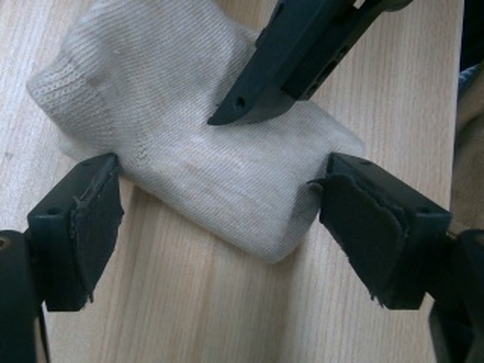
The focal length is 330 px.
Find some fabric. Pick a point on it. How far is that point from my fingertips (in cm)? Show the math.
Where the fingertips would meet: at (212, 167), depth: about 10.8 cm
Fabric: at (136, 80), depth: about 7.5 cm
Forward = object depth - fingertip depth = 7.5 - 10.8 = -3.3 cm
Right of the fingertips: about -1.9 cm
Down from the fingertips: about -1.8 cm
Straight-line distance = sqrt(forward^2 + right^2 + down^2) = sqrt((-3.3)^2 + (-1.9)^2 + (-1.8)^2) = 4.2 cm
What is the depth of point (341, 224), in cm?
8.2
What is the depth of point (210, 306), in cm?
11.1
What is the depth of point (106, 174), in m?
0.08
